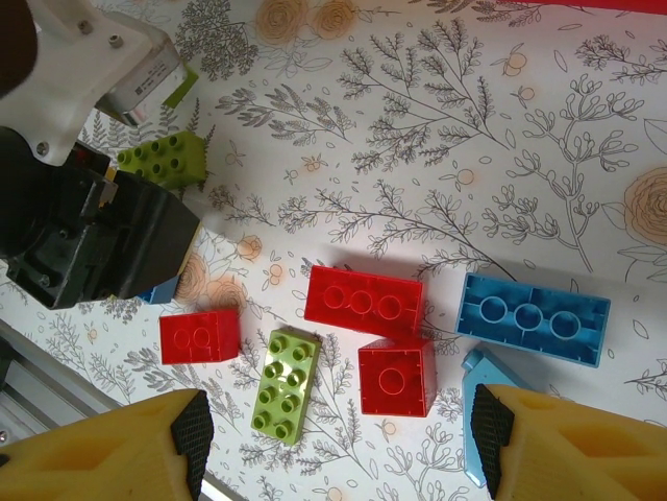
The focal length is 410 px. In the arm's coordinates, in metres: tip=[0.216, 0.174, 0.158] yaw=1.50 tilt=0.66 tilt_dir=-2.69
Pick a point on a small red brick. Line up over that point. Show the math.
Small red brick: pixel (199, 336)
Spot straight below the gripper: (420, 350)
Offset right in the picture: about -0.144 m
Offset up in the picture: about 0.004 m
Picture right, in the arm's axes = (cos(yaw), sin(yaw)) = (cos(1.50), sin(1.50)) = (0.071, 0.997)
Picture up, in the arm's axes = (-sin(yaw), cos(yaw)) = (-0.997, 0.071)
Move = offset right * picture right + offset up * picture up = -0.144 * (0.071, 0.997) + 0.004 * (-0.997, 0.071) = (-0.014, -0.143) m
Target = tip + move = (0.216, 0.174) + (-0.014, -0.143) = (0.202, 0.031) m
Length of the move = sqrt((-0.014)^2 + (-0.143)^2) = 0.144 m
Lined up before the move (within 0.02 m)? 0.144 >= 0.02, so no
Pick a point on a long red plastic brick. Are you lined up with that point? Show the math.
Long red plastic brick: pixel (365, 300)
Spot straight below the gripper: (420, 350)
Offset right in the picture: about -0.032 m
Offset up in the picture: about 0.025 m
Picture right, in the arm's axes = (cos(yaw), sin(yaw)) = (cos(1.50), sin(1.50)) = (0.071, 0.997)
Picture up, in the arm's axes = (-sin(yaw), cos(yaw)) = (-0.997, 0.071)
Move = offset right * picture right + offset up * picture up = -0.032 * (0.071, 0.997) + 0.025 * (-0.997, 0.071) = (-0.027, -0.030) m
Target = tip + move = (0.216, 0.174) + (-0.027, -0.030) = (0.189, 0.144) m
Length of the move = sqrt((-0.027)^2 + (-0.030)^2) = 0.040 m
Lined up (within 0.02 m)? 0.040 >= 0.02, so no
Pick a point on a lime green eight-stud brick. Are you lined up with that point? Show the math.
Lime green eight-stud brick: pixel (285, 381)
Spot straight below the gripper: (420, 350)
Offset right in the picture: about -0.089 m
Offset up in the picture: about -0.023 m
Picture right, in the arm's axes = (cos(yaw), sin(yaw)) = (cos(1.50), sin(1.50)) = (0.071, 0.997)
Picture up, in the arm's axes = (-sin(yaw), cos(yaw)) = (-0.997, 0.071)
Move = offset right * picture right + offset up * picture up = -0.089 * (0.071, 0.997) + (-0.023) * (-0.997, 0.071) = (0.017, -0.090) m
Target = tip + move = (0.216, 0.174) + (0.017, -0.090) = (0.233, 0.084) m
Length of the move = sqrt(0.017^2 + (-0.090)^2) = 0.092 m
Lined up (within 0.02 m)? 0.092 >= 0.02, so no
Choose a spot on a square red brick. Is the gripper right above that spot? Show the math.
Square red brick: pixel (396, 378)
Spot straight below the gripper: (420, 350)
Offset right in the picture: about -0.012 m
Offset up in the picture: about -0.013 m
Picture right, in the arm's axes = (cos(yaw), sin(yaw)) = (cos(1.50), sin(1.50)) = (0.071, 0.997)
Picture up, in the arm's axes = (-sin(yaw), cos(yaw)) = (-0.997, 0.071)
Move = offset right * picture right + offset up * picture up = -0.012 * (0.071, 0.997) + (-0.013) * (-0.997, 0.071) = (0.012, -0.013) m
Target = tip + move = (0.216, 0.174) + (0.012, -0.013) = (0.228, 0.161) m
Length of the move = sqrt(0.012^2 + (-0.013)^2) = 0.018 m
Lined up (within 0.02 m)? 0.018 < 0.02, so yes
